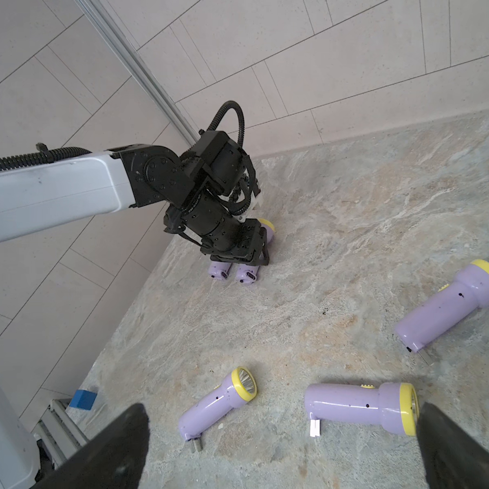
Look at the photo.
With respect to the fingers, the flashlight at pixel (360, 408) is located on the right.
For the fingertips to be even with the flashlight at pixel (360, 408), the arm must advance 13.5 cm.
